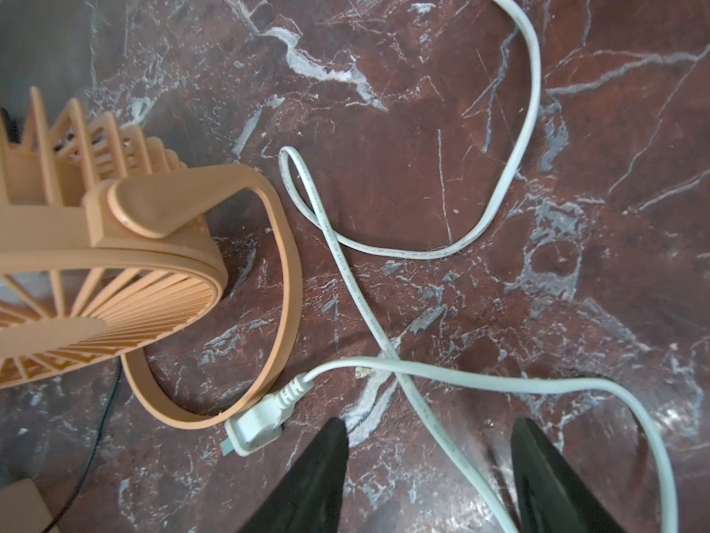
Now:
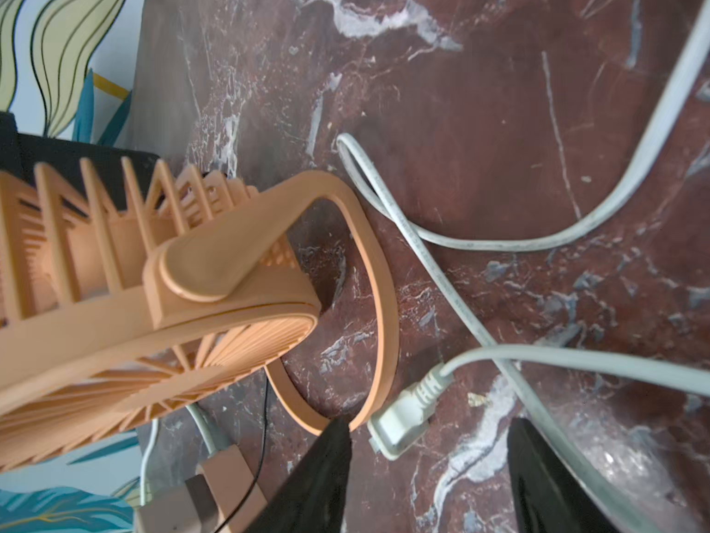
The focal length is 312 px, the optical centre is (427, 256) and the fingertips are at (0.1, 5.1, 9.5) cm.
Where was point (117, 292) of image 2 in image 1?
[58, 206]
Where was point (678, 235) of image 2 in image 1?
[500, 251]
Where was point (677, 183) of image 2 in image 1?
[502, 221]
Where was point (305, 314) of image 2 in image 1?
[216, 283]
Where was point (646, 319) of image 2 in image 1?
[481, 302]
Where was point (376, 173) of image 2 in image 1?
[311, 180]
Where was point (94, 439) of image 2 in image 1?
out of view
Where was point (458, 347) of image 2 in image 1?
[352, 329]
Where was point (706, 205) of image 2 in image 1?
[514, 235]
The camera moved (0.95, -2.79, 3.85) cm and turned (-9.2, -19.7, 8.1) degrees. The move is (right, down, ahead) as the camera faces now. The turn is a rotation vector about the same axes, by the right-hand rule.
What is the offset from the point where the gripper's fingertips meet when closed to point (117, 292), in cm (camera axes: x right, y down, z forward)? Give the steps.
In image 1: (58, 206)
Lens distortion: small
Corrected for the turn = (58, 206) rotated by (9.2, 19.7, -8.1) degrees = (236, 207)
Disparity in x = 236 - 117 = 119 px
Pixels from centre = 236 - 427 = -191 px
Depth = (focal length · move right - pixels from centre · move ahead) / disparity = (312 · 0.95 - (-191) · 3.85) / 119 = (296.4 - (-735.35)) / 119 = 1031.75 / 119 = 8.7 cm
Right of the camera = (x - centre x) · depth / focal length = (117 - 427) · 8.7 / 312 = -8.6 cm
Down from the camera = (y - centre y) · depth / focal length = (292 - 256) · 8.7 / 312 = 1.0 cm
From the fingertips = (right, down, depth) - fingertips = (-8.6, 1.0, 8.7) - (0.1, 5.1, 9.5) = (-8.7, -4.1, -0.8) cm
Is that point where the fingertips would close? no
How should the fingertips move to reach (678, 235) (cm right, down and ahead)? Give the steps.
In image 1: (500, 251)
Lens distortion: small
Corrected for the turn = (500, 251) rotated by (9.2, 19.7, -8.1) degrees = (626, 174)
Disparity in y = 174 - 235 = -61 px
Pixels from centre = 174 - 256 = -82 px
Depth = (focal length · move down - pixels from centre · move ahead) / disparity = (312 · (-2.79) - (-82) · 3.85) / (-61) = (-870.48 - (-315.7)) / (-61) = -554.78 / (-61) = 9.1 cm
Right of the camera = (x - centre x) · depth / focal length = (678 - 427) · 9.1 / 312 = 7.3 cm
Down from the camera = (y - centre y) · depth / focal length = (235 - 256) · 9.1 / 312 = -0.6 cm
From the fingertips = (right, down, depth) - fingertips = (7.3, -0.6, 9.1) - (0.1, 5.1, 9.5) = (7.2, -5.7, -0.4) cm
Is that point where the fingertips would close? no
